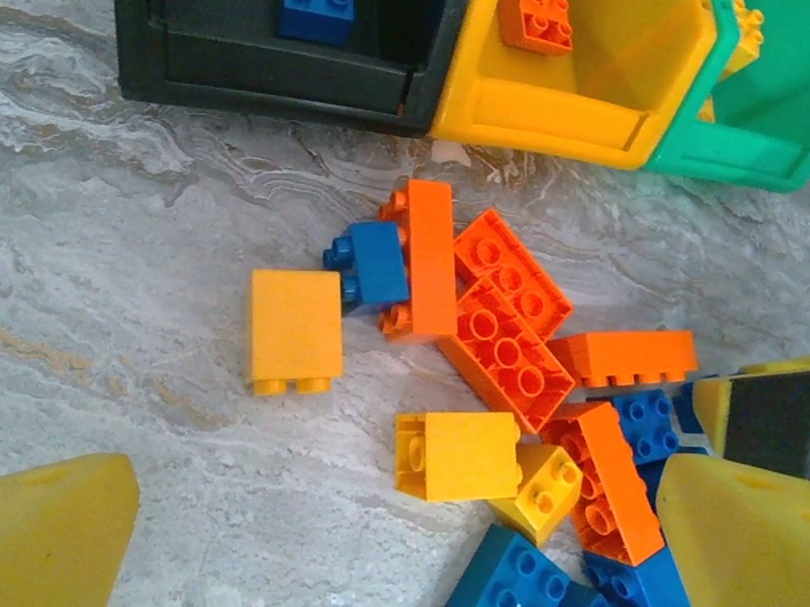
Which vertical edge of the frame is the closest one to the yellow-orange bin near x=601, y=103, left or right?
=> Right.
If someone blew on the yellow-orange bin near x=601, y=103 from the side facing away from the middle of the photo, which way would it drift in the image, right or left?
=> Left.
Which side of the long orange brick near x=419, y=207, right or left in the camera view, faces away from the yellow-orange lego near x=295, y=306?
=> Right.
If a banner gradually covered the image from the top down, which of the yellow-orange lego near x=295, y=306 or the long orange brick near x=419, y=207 would be hidden first?
=> The long orange brick.
